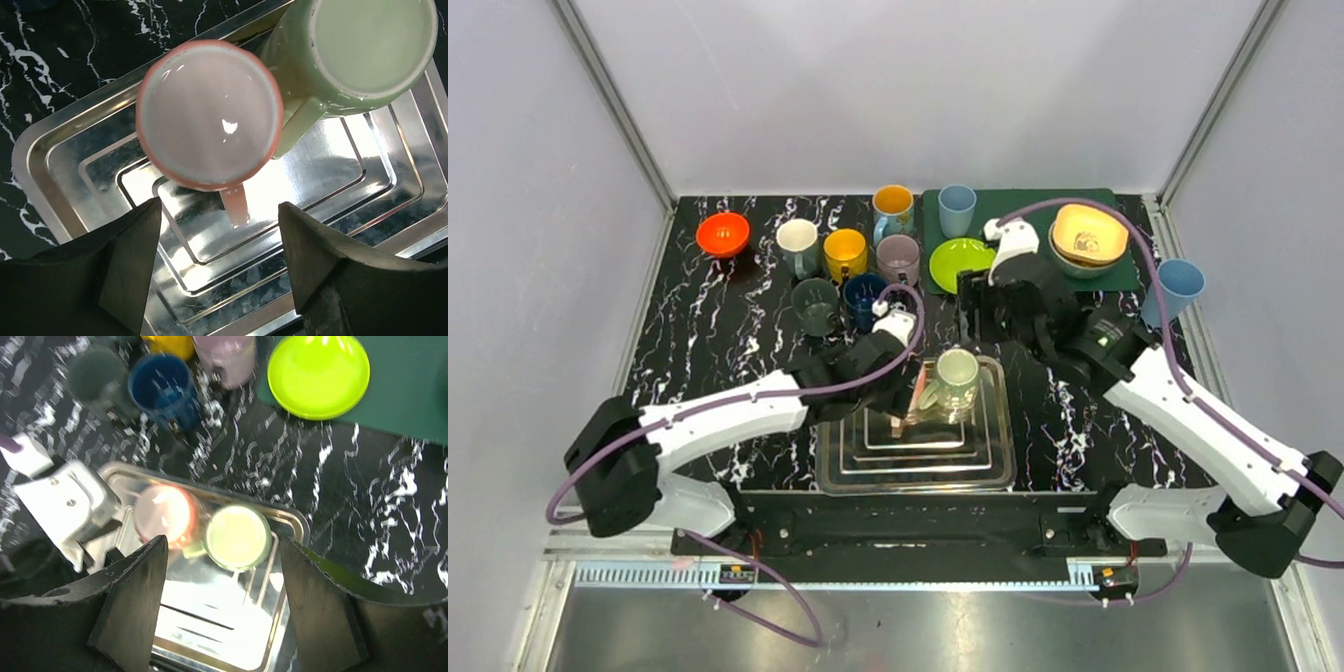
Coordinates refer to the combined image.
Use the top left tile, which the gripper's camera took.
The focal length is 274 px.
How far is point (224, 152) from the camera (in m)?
0.142
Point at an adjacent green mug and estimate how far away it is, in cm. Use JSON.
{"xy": [364, 42], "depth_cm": 14.1}
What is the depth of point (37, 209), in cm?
22.0
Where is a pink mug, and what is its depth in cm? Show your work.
Pixel: (209, 115)
Edges: (180, 185), (236, 47)
Span in pixels = √((236 - 180)² + (185 - 47)²) = 149 px
Physical span ≈ 7.7 cm
Distance from the camera = focal length · physical span / span in pixels = 274 · 7.7 / 149 = 14.2 cm
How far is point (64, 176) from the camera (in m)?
0.225
